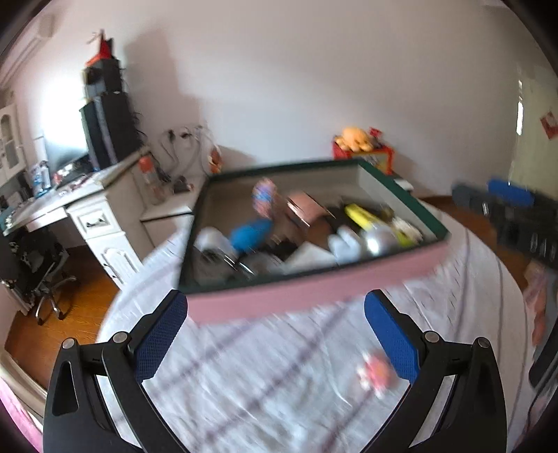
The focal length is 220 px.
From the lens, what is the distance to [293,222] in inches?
10.51

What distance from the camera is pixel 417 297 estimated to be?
0.180m

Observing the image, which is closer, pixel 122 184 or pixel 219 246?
pixel 219 246

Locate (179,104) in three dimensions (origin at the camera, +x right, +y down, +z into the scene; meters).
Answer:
(-0.521, -0.692, 0.955)

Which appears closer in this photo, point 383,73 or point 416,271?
point 416,271

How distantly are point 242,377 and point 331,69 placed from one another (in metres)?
1.337

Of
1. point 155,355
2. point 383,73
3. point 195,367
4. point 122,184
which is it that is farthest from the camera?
point 383,73

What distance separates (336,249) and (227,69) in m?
1.150

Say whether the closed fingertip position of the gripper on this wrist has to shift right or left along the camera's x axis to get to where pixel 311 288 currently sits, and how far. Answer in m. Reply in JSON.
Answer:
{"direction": "right", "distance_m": 0.032}

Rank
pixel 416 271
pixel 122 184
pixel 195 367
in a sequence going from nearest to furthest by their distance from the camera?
pixel 195 367, pixel 416 271, pixel 122 184

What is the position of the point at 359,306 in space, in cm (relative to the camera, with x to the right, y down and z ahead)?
(8.4, 7.5, 18.8)

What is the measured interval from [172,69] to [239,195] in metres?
1.058

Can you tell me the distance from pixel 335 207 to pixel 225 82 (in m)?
1.042

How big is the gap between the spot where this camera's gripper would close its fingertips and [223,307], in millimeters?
69

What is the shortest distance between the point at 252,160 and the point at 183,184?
0.421m

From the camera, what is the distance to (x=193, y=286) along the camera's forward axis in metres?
0.160

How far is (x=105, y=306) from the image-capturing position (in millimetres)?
976

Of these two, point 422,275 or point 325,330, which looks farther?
point 422,275

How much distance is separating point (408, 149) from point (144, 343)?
1680mm

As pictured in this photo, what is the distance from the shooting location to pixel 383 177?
0.291 meters

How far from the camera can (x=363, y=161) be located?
0.343m

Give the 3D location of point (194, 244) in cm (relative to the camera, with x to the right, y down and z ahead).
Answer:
(-8.1, 1.5, 20.9)

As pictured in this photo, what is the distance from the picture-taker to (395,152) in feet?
4.117

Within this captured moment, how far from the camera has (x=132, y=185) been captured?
865mm

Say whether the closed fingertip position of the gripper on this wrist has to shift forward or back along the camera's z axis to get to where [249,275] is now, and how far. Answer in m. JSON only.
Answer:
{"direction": "forward", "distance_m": 0.040}

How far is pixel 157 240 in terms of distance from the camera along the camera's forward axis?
1.015 meters

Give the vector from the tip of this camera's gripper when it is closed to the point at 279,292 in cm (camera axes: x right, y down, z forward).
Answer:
(0.5, 1.6, 4.0)
